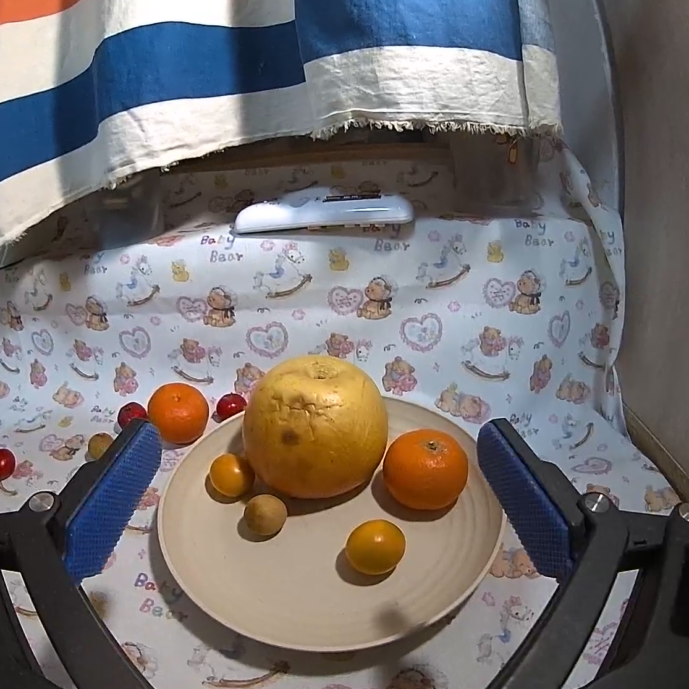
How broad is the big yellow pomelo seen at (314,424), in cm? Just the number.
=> 8.1
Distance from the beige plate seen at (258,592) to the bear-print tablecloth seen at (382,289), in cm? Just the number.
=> 23.4
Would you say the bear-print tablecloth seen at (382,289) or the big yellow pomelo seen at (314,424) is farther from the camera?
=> bear-print tablecloth
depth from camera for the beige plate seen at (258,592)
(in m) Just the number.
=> 0.148
